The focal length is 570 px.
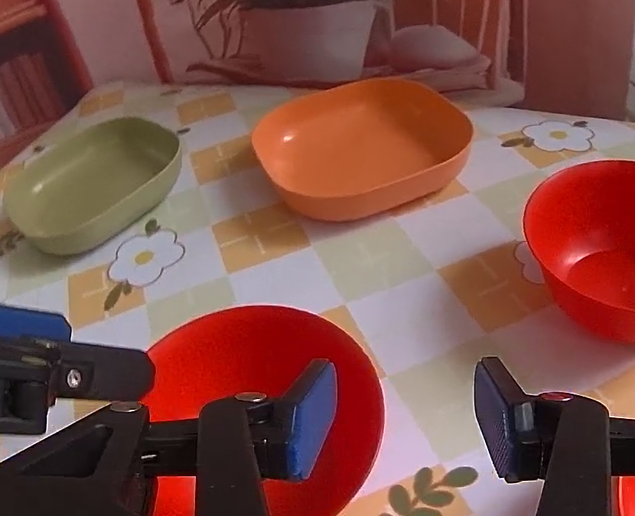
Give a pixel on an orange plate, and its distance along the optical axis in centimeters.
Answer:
[363, 147], 43.7 centimeters

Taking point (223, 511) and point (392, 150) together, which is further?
point (392, 150)

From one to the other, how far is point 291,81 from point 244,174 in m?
0.208

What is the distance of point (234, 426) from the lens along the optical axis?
8.8 centimetres

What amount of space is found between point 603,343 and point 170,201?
12.76 inches

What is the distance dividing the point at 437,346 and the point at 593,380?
8.3 cm

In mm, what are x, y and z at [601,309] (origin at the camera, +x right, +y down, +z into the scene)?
(127, 25, 234)

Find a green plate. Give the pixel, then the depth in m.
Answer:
(95, 185), 0.464 m

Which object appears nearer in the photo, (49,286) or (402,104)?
(49,286)

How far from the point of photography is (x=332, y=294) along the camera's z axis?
33.2 centimetres

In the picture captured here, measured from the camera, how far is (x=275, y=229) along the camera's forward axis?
385 millimetres

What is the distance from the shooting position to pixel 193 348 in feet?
0.784

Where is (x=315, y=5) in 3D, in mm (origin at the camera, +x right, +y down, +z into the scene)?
(-8, -254, 540)

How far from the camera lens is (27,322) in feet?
0.693

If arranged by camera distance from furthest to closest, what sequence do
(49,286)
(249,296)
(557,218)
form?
(49,286)
(249,296)
(557,218)

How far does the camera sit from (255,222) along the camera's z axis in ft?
1.301

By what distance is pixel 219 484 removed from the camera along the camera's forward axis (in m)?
0.071

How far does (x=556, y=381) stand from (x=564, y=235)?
0.086m

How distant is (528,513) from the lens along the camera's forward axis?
214 millimetres
